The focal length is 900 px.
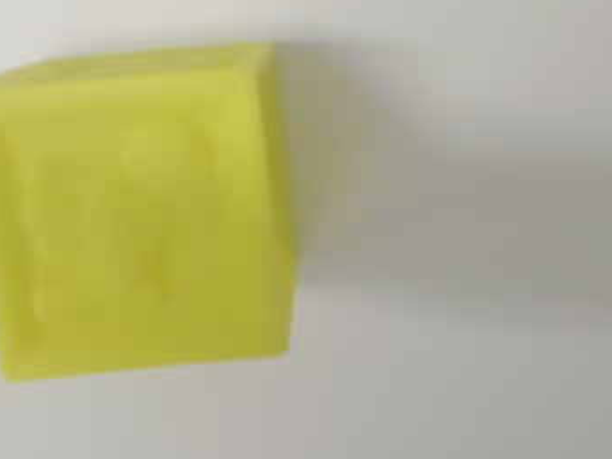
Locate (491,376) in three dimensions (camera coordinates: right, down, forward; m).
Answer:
(0.046, 0.037, 0.224)

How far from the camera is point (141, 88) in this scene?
0.158m

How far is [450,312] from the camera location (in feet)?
0.721

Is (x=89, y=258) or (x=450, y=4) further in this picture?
(x=450, y=4)

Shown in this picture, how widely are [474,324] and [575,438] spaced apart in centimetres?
4.1

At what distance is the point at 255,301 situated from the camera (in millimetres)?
166

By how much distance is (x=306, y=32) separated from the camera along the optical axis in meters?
0.203

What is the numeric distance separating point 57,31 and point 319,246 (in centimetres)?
7.7

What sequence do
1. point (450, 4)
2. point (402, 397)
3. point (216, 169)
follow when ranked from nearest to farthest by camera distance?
point (216, 169), point (450, 4), point (402, 397)

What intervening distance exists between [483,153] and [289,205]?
47 mm

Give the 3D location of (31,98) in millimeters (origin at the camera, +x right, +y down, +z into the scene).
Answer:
(-48, -23, 159)

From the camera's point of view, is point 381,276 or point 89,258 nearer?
point 89,258

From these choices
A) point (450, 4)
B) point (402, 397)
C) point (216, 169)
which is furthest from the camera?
point (402, 397)

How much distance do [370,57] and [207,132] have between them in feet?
0.195

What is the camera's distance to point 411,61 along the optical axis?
0.204 meters

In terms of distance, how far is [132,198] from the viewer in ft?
0.537

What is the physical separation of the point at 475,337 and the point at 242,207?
0.281 ft

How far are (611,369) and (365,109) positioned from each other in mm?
89

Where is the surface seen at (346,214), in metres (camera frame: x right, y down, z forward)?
(0.010, -0.004, 0.214)

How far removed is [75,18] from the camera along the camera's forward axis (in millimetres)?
204

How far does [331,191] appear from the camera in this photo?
0.213 meters

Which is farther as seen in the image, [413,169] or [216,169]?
[413,169]

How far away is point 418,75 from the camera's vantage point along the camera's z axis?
20.5 centimetres
